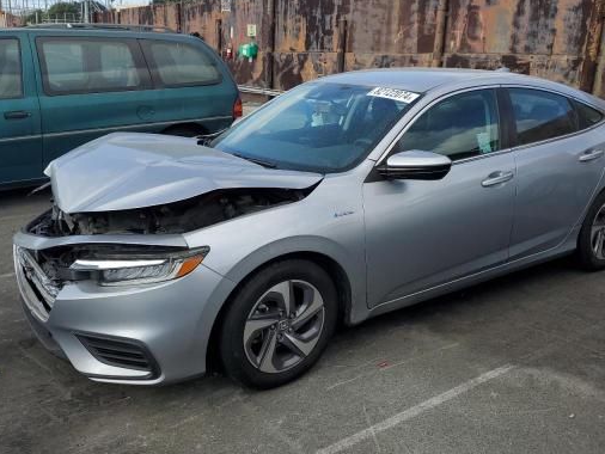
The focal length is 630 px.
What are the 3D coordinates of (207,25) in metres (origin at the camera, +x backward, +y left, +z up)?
(-18.99, 2.89, 6.13)

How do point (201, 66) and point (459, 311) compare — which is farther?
point (201, 66)

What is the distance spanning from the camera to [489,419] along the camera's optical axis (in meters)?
2.90

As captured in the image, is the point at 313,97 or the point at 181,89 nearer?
the point at 313,97

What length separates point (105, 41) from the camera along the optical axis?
22.1 feet

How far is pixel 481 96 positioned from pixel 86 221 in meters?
2.47

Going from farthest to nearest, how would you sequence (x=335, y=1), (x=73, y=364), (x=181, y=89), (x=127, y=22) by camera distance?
1. (x=127, y=22)
2. (x=335, y=1)
3. (x=181, y=89)
4. (x=73, y=364)

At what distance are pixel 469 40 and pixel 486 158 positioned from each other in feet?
25.3

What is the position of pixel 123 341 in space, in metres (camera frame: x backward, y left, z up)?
(-2.73, 0.76, -0.49)

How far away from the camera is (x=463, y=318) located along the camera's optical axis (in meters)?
3.97

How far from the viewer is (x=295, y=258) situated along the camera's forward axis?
3040 millimetres

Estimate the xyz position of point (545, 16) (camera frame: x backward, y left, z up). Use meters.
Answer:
(-9.60, -3.80, 3.29)

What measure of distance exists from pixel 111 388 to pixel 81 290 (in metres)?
0.67

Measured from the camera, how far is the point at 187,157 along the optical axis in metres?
3.41

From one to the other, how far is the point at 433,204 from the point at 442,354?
83 cm

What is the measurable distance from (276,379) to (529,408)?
121cm

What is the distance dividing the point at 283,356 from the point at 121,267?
925 millimetres

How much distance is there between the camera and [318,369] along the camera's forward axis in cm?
332

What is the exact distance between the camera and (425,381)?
3220mm

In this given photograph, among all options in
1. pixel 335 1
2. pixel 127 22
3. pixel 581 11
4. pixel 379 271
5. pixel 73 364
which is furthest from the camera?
pixel 127 22

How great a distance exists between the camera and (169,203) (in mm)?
2913

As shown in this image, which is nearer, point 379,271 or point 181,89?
point 379,271

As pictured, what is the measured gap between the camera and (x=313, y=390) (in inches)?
123
